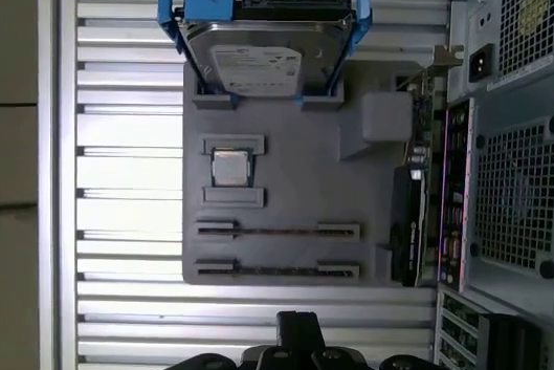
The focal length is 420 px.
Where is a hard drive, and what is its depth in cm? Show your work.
Pixel: (257, 45)
Edge pixels: (171, 38), (355, 45)
Apparent size = sqrt((355 - 171)**2 + (45 - 38)**2) = 184 px
Actual size ~ 11.1 cm
Depth = focal length * actual size / apparent size = 420 * 11.1 / 184 = 25.3 cm
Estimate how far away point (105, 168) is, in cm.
38.5
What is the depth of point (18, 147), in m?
1.18
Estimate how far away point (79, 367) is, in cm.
39.5
